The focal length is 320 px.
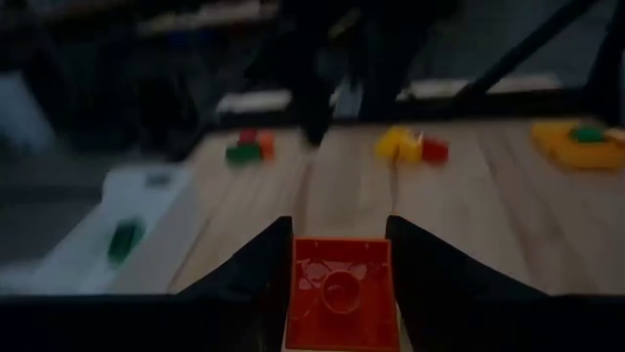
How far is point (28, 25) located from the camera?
2.61m

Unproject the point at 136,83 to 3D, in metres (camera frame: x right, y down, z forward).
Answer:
(-1.298, -0.691, 2.282)

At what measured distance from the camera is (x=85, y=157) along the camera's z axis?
2.65 m

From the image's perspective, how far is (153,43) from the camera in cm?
309.1

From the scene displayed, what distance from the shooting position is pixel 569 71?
596mm

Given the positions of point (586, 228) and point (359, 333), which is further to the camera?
point (586, 228)

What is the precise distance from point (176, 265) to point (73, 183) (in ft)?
8.33

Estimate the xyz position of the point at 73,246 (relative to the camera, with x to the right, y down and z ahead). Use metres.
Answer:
(-0.298, 0.084, 0.387)

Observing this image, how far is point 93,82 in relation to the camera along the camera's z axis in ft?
8.35

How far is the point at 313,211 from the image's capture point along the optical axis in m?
0.45

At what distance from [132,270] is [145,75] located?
2.57 metres

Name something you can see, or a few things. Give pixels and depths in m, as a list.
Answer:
- small orange brick (339, 294): 0.091 m

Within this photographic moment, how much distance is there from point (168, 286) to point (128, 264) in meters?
0.08

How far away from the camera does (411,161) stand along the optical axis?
1.647 ft

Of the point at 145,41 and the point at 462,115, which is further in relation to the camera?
the point at 145,41

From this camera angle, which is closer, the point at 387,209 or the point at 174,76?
the point at 387,209

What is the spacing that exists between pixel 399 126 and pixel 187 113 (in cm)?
223.4

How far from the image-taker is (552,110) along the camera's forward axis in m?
0.55
